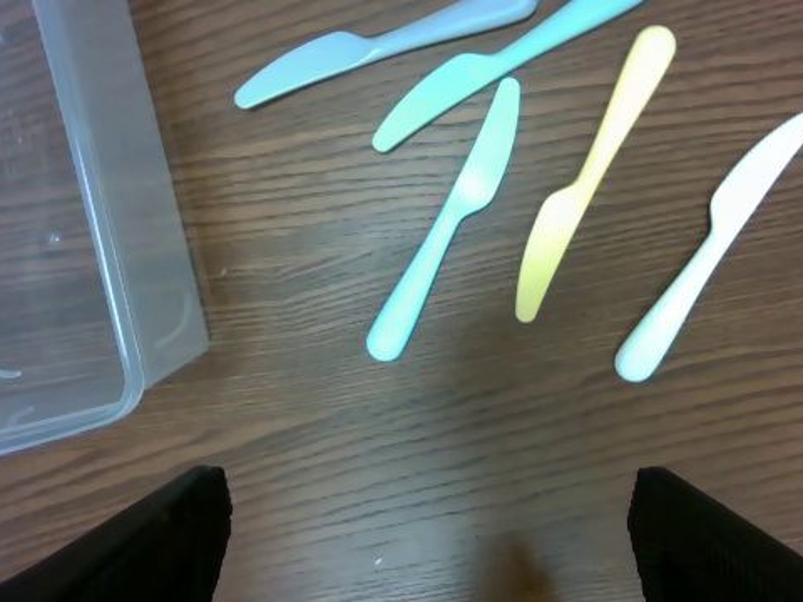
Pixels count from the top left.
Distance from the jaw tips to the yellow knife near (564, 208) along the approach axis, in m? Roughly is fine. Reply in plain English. Moving straight along its axis, the tool tip reaches the level of the yellow knife near (564, 208) after 0.22 m.
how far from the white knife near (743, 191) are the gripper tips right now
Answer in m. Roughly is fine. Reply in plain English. The gap from the gripper tips to the white knife near (743, 191) is around 0.28 m.
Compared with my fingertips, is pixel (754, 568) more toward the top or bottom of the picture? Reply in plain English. Pixel (754, 568) is nearer the bottom of the picture than the fingertips.
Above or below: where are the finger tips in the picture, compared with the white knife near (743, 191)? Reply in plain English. The finger tips appear below the white knife near (743, 191) in the picture.
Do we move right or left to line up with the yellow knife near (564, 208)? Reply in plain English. Relative to my fingers, the yellow knife near (564, 208) is on my right.
